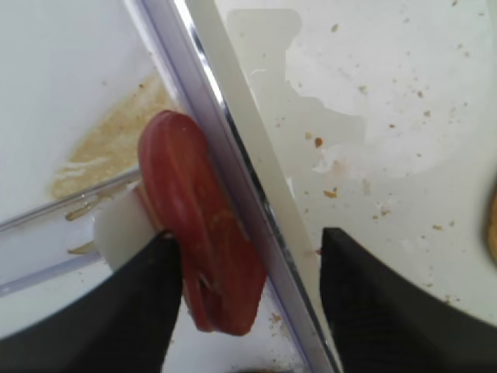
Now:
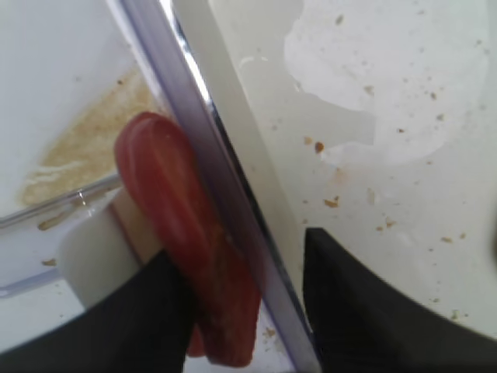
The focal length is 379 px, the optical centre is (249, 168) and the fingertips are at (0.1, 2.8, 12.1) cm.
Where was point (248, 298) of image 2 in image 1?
[251, 276]
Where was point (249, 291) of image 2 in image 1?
[252, 269]
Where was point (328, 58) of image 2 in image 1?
[325, 62]
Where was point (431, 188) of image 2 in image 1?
[421, 179]
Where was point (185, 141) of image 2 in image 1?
[200, 133]
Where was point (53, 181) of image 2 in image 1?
[80, 175]
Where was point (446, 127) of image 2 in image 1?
[432, 122]
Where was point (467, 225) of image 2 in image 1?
[456, 214]
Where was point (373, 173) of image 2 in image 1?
[368, 165]
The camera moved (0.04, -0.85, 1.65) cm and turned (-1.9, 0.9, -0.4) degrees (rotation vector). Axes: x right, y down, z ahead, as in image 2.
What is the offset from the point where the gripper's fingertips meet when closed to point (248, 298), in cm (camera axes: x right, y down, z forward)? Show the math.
Match in image 1: (251, 276)
Lens distortion: small
With the camera's turn undone = (251, 276) rotated by (1.9, -0.9, 0.4) degrees = (244, 263)
Disparity in y = 263 - 298 = -35 px
Pixels from centre = 263 - 168 = 95 px
Depth = (focal length * move down - pixels from centre * move ahead) / disparity = (379 * (-0.85) - 95 * 1.65) / (-35) = (-322.15 - 156.75) / (-35) = -478.9 / (-35) = 13.7 cm
Right of the camera = (x - centre x) * depth / focal length = (248 - 249) * 13.7 / 379 = 0.0 cm
Down from the camera = (y - centre y) * depth / focal length = (298 - 168) * 13.7 / 379 = 4.7 cm
Offset = (right, down, depth) - fingertips = (0.0, 4.7, 13.7) - (0.1, 2.8, 12.1) = (-0.1, 1.9, 1.6) cm
Between the fingers? no
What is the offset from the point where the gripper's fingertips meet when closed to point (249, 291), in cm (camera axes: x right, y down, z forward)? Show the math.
Match in image 1: (252, 269)
Lens distortion: small
With the camera's turn undone = (252, 269) rotated by (1.9, -0.9, 0.4) degrees = (245, 256)
Disparity in y = 256 - 291 = -35 px
Pixels from centre = 256 - 168 = 88 px
Depth = (focal length * move down - pixels from centre * move ahead) / disparity = (379 * (-0.85) - 88 * 1.65) / (-35) = (-322.15 - 145.2) / (-35) = -467.35 / (-35) = 13.4 cm
Right of the camera = (x - centre x) * depth / focal length = (249 - 249) * 13.4 / 379 = 0.0 cm
Down from the camera = (y - centre y) * depth / focal length = (291 - 168) * 13.4 / 379 = 4.3 cm
Offset = (right, down, depth) - fingertips = (0.0, 4.3, 13.4) - (0.1, 2.8, 12.1) = (-0.1, 1.5, 1.3) cm
Between the fingers? maybe
